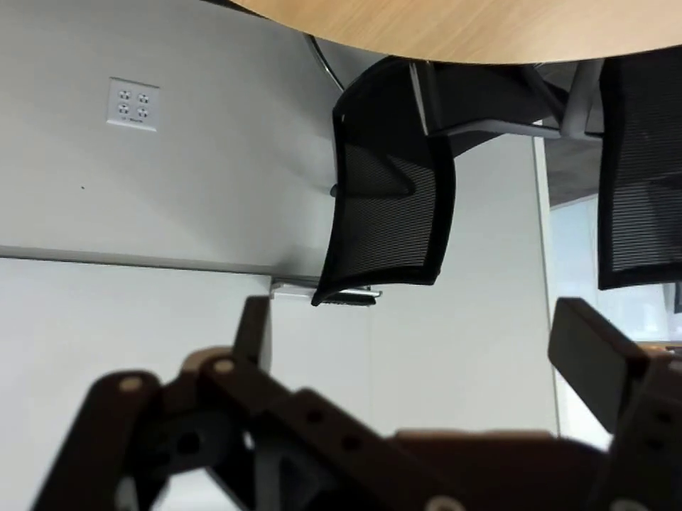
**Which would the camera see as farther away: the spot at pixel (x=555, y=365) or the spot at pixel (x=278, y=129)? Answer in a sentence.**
It's the spot at pixel (x=278, y=129).

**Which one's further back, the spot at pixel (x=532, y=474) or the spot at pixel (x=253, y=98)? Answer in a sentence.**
The spot at pixel (x=253, y=98) is the more distant one.

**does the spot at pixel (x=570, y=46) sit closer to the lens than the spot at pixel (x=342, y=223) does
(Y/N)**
Y

